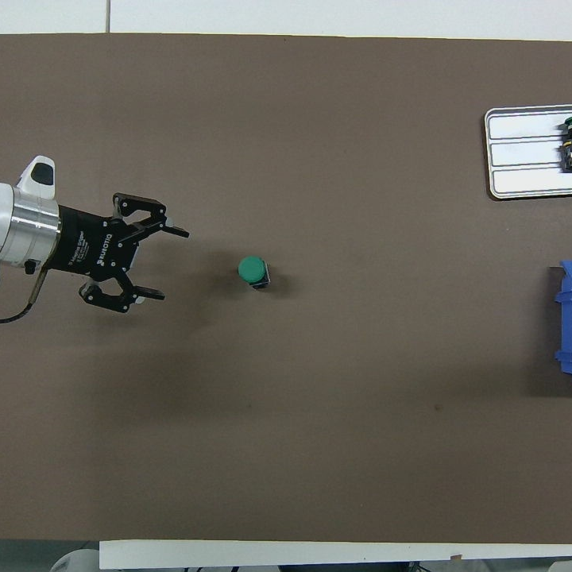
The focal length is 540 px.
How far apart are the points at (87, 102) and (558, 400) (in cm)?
88.2
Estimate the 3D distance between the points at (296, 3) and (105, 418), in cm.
72.5
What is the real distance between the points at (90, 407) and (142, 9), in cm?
64.2
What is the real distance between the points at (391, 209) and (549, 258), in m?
0.259
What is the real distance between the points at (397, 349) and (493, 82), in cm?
46.1
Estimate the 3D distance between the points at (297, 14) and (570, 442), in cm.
80.8
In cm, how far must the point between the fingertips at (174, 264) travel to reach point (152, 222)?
6.7
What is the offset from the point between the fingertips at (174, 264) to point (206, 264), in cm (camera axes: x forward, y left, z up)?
10.6, -1.7, 0.4
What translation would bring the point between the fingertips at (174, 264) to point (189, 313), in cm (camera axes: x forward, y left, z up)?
10.1, 0.8, -7.2
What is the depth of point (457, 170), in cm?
87.3
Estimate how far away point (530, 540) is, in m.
0.819
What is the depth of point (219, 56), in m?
0.883
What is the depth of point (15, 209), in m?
0.561
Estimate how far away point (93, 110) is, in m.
0.875
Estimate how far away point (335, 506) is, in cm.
82.0
